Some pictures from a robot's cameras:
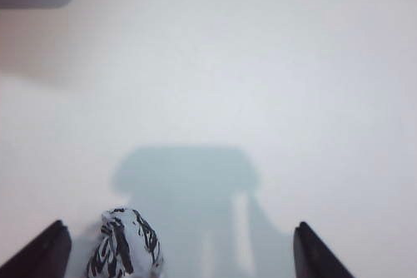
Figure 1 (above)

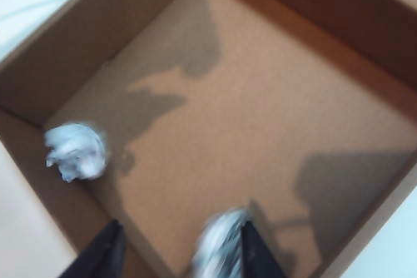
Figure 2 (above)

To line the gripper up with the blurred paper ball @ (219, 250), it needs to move 0.3 inches to the right.
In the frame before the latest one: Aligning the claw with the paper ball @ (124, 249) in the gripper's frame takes 1.6 inches to the left and 3.5 inches down.
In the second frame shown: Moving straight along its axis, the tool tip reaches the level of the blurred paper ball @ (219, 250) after 2.2 inches.
